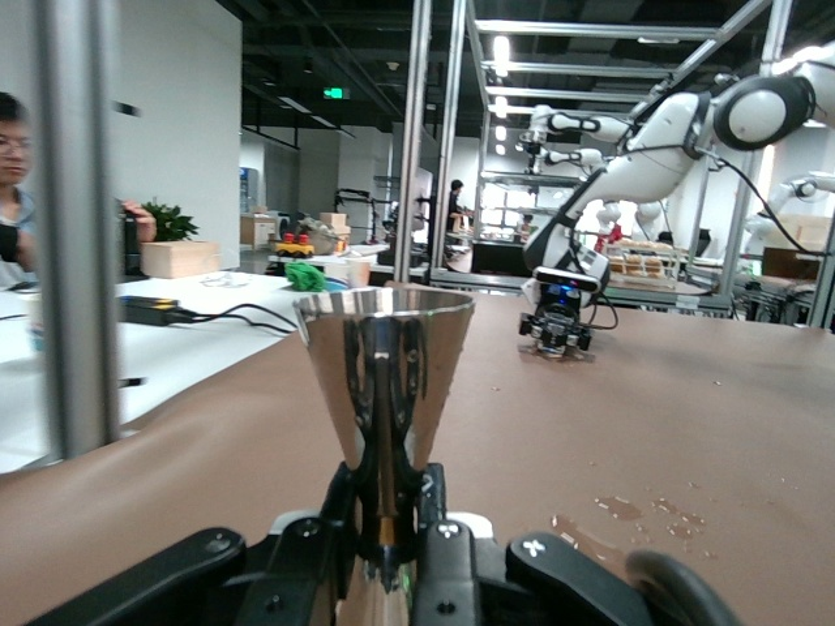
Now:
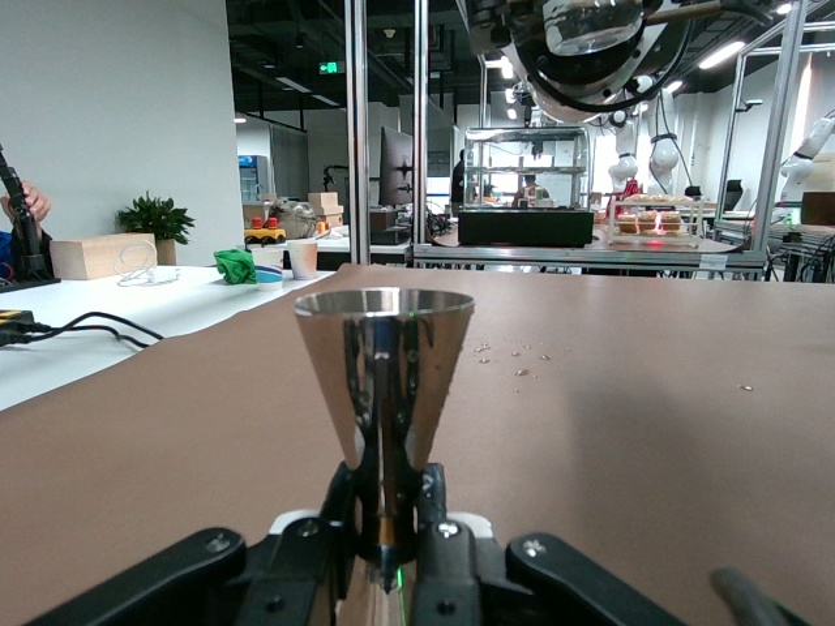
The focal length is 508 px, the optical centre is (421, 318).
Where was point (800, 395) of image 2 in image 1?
[752, 389]
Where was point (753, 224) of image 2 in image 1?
[721, 272]
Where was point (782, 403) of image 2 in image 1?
[741, 392]
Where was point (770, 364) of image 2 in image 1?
[733, 371]
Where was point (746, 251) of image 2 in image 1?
[715, 294]
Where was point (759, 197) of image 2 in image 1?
[728, 249]
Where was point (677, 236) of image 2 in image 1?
[657, 278]
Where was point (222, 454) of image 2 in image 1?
hidden
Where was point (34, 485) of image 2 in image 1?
[309, 401]
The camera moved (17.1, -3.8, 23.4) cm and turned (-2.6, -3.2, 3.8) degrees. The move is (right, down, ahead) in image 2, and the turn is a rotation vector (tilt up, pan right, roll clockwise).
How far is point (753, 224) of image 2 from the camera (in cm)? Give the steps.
Match in image 1: (721, 272)
Lens distortion: small
Without the rotation = (721, 272) rotated by (2.6, 3.2, -3.8) degrees = (758, 225)
Parallax in x = 758 - 753 = 5 px, too small to triangulate
Estimated depth: about 167.2 cm
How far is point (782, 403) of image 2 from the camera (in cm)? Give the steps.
Match in image 1: (741, 392)
Lens distortion: small
Without the rotation = (741, 392) rotated by (2.6, 3.2, -3.8) degrees = (784, 348)
Parallax in y = 348 - 403 = -55 px
Pixels from centre = 348 - 318 = 30 px
Depth = (focal length * move down - pixels from centre * move ahead) / parallax = (508 * (-3.8) - 30 * 23.4) / (-55) = (-1930.4 - 702) / (-55) = -2632.4 / (-55) = 47.9 cm
